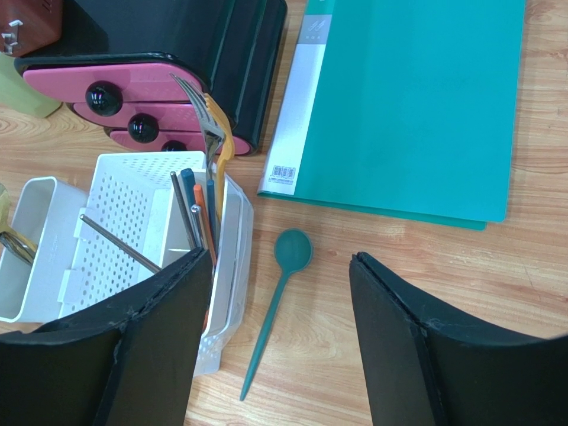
### Could you estimate how far the teal spoon @ [293, 251] is from the camera? (Unit: centimeters) Spell it out.
Thirty-nine centimetres

### I want to know how far point [307, 316] is from the camera. (Unit: centimeters) Spell it out.
Thirty-eight centimetres

### Calculate the distance from the teal spoon @ [293, 251] to point [219, 388]. (Unit: centimeters) Spell it out.
Sixteen centimetres

### How far does the camera sit from point [93, 308]? (Unit: centimeters) Spell it out.
Nine centimetres

### Tell me the distance between the camera and point [219, 388]. (Unit: centimeters) Spell it out.
Thirty-nine centimetres

### What is the depth value of point [384, 287]? (Unit: centimeters) Spell it out.
Ten centimetres

